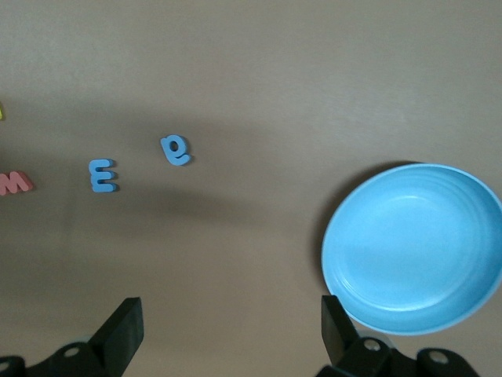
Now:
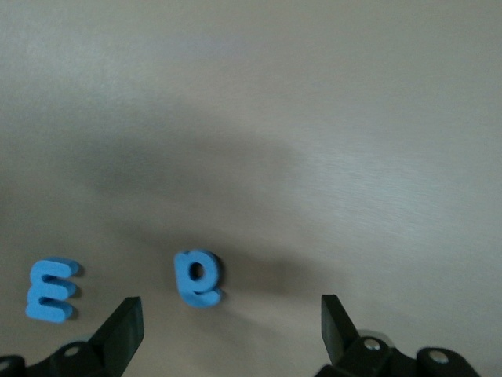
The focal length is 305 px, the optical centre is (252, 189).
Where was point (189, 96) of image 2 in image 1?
[144, 50]
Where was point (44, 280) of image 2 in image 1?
[97, 170]
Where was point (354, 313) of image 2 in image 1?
[264, 151]
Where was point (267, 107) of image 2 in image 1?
[188, 45]
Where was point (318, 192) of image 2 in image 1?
[228, 87]
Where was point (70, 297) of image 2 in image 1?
[113, 178]
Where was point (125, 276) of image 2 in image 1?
[138, 160]
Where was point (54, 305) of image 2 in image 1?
[106, 183]
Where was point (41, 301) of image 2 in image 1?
[98, 182]
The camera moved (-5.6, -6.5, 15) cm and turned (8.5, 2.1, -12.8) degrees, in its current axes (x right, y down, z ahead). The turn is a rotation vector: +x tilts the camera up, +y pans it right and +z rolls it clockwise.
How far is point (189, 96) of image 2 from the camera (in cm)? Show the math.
Same point in image 1: (144, 50)
Lens distortion: small
Corrected for the turn = (144, 50) rotated by (-8.5, -2.1, 12.8) degrees = (165, 80)
Parallax in x = 165 - 189 = -24 px
Pixels from centre = 165 - 252 = -87 px
Depth = (focal length * move right - pixels from centre * move ahead) / parallax = (305 * (-5.6) - (-87) * 15) / (-24) = (-1708 - (-1305)) / (-24) = -403 / (-24) = 16.8 cm
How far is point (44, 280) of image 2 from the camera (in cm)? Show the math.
Same point in image 1: (97, 170)
Lens distortion: small
Corrected for the turn = (97, 170) rotated by (-8.5, -2.1, 12.8) degrees = (87, 179)
Parallax in y = 179 - 280 = -101 px
Pixels from centre = 179 - 189 = -10 px
Depth = (focal length * move down - pixels from centre * move ahead) / parallax = (305 * (-6.5) - (-10) * 15) / (-101) = (-1982.5 - (-150)) / (-101) = -1832.5 / (-101) = 18.1 cm
